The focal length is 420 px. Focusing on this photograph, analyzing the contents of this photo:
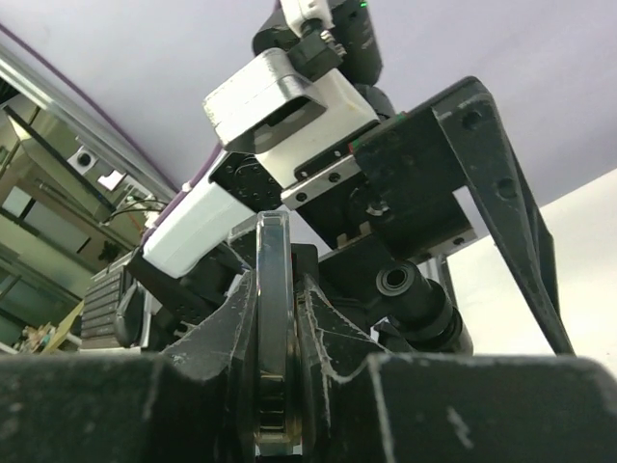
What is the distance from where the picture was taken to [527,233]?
0.179 metres

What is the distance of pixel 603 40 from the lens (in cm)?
57.3

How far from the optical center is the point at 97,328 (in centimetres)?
80.7

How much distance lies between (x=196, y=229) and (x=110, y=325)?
464 mm

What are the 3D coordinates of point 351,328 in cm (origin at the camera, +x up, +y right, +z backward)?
(-2.1, 0.9, -9.2)

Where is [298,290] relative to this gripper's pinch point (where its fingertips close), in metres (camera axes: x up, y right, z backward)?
(0.000, 0.008, 0.028)

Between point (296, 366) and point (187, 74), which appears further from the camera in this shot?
point (187, 74)

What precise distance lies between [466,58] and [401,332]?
47.6 centimetres

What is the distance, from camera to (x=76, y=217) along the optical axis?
5490mm

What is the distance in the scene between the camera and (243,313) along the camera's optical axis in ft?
0.330

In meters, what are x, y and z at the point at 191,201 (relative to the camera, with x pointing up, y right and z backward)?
(0.027, -0.106, -0.370)

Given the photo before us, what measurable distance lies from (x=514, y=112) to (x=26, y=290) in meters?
5.996

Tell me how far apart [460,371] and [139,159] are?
0.792 m

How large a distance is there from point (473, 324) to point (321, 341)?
60.7 centimetres

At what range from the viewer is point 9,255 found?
4.977 metres

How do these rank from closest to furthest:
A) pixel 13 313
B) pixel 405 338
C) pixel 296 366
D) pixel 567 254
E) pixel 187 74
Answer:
pixel 296 366
pixel 405 338
pixel 567 254
pixel 187 74
pixel 13 313

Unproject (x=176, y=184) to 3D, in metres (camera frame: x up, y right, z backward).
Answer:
(0.089, -0.252, -0.782)

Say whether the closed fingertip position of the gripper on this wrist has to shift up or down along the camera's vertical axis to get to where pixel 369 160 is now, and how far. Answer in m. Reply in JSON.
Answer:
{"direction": "up", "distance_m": 0.050}

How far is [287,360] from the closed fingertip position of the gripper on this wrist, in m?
0.048

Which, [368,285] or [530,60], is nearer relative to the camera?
[368,285]

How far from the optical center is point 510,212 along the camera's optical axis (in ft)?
0.586

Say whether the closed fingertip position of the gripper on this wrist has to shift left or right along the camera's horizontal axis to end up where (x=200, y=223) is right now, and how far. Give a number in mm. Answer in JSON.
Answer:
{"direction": "left", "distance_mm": 91}

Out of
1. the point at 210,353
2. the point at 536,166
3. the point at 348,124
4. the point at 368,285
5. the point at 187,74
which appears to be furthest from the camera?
the point at 536,166

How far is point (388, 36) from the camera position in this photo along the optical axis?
588mm

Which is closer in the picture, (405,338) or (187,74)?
(405,338)

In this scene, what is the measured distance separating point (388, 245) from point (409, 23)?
457 mm

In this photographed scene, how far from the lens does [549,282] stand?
204 millimetres
